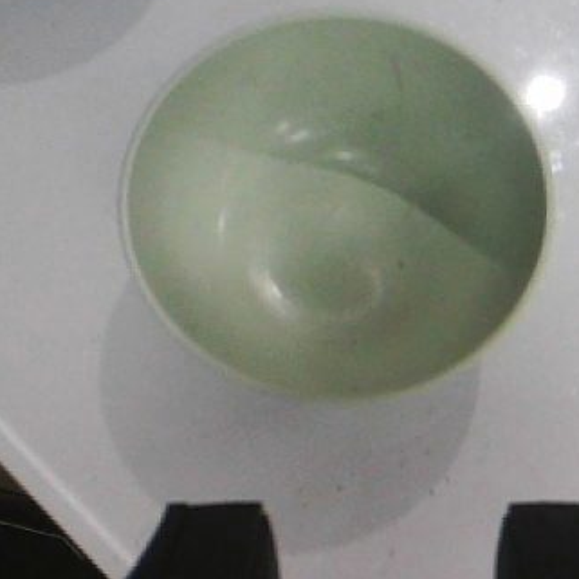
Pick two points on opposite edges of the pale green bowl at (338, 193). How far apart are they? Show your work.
Actual size ≈ 13.1 cm
Edge pixels: (123, 207), (545, 207)
Apparent size = 545 − 123 = 422 px
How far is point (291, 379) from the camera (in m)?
0.28
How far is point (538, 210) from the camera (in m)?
0.28
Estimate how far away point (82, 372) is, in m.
0.32
